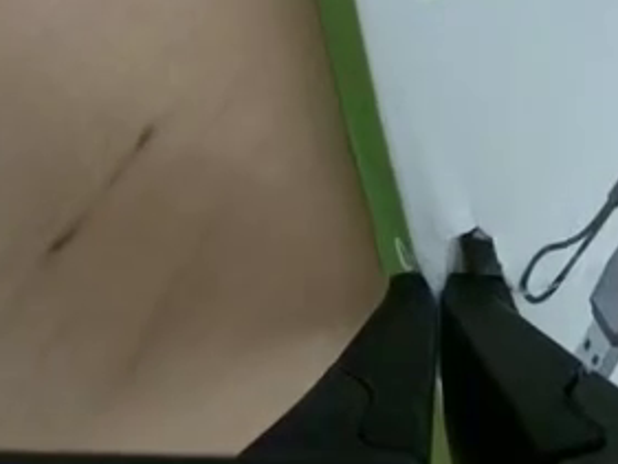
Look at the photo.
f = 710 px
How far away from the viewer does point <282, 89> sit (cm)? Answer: Roughly 9 cm
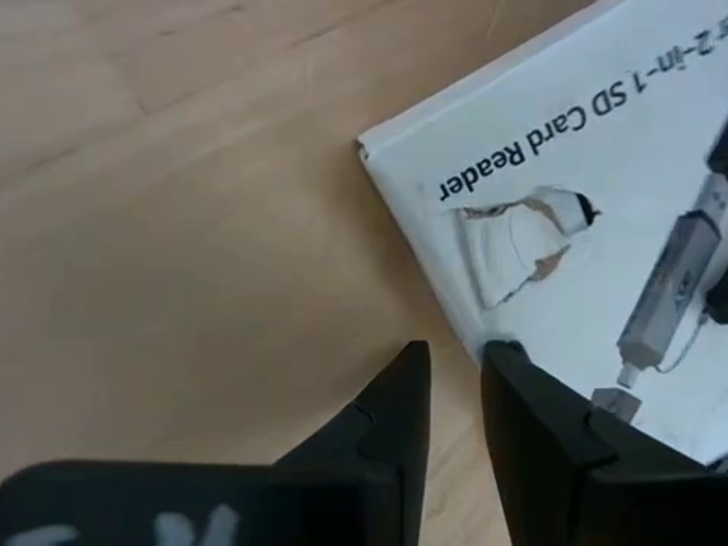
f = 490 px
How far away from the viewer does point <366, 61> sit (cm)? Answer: Roughly 10 cm
